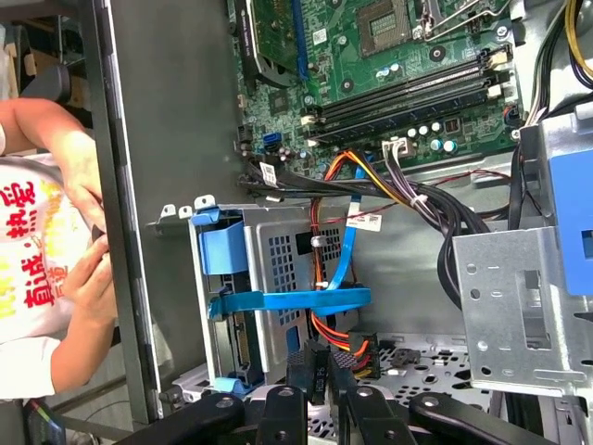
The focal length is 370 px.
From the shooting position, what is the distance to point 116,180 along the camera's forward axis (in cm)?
24.3

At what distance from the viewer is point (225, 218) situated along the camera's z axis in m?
0.222

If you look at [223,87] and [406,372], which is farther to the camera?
[223,87]

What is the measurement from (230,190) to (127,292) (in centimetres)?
14.2

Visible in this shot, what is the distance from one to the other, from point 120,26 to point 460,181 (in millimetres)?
271

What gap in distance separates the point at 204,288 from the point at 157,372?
6.8cm

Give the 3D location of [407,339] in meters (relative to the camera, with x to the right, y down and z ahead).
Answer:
(0.097, 0.097, 0.315)

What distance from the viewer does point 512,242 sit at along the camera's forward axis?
133mm

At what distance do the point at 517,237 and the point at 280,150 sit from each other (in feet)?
0.802

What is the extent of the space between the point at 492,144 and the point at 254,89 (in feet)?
0.741

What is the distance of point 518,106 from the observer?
249mm

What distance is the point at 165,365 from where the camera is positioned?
0.821 feet

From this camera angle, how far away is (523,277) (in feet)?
0.433

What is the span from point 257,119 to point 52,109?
18.06 inches

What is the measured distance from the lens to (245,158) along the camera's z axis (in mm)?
374

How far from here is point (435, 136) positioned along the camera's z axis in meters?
0.277

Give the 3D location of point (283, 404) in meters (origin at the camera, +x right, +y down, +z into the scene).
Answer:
(-0.003, 0.051, 0.105)

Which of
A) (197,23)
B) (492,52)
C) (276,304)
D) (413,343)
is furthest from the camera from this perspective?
(197,23)

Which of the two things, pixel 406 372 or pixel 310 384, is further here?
pixel 406 372

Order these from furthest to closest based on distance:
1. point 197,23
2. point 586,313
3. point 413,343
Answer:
1. point 197,23
2. point 413,343
3. point 586,313

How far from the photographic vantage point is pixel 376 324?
335mm

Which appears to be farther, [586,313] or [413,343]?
[413,343]

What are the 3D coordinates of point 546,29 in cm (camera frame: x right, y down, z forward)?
(17.0, -13.3, 24.5)
